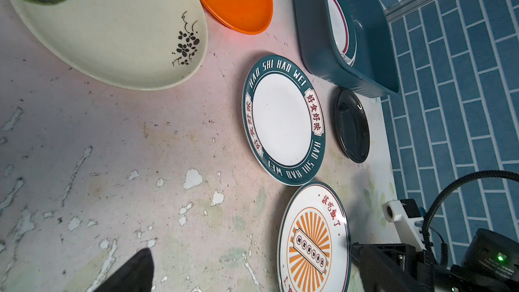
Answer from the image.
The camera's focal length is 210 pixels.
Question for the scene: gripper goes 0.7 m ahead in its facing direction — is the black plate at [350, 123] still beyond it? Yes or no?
no

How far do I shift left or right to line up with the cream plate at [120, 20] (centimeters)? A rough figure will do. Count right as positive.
-12

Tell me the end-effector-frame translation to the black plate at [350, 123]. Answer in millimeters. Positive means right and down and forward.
[216, 104, 366]

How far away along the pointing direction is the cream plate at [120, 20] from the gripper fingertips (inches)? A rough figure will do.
6

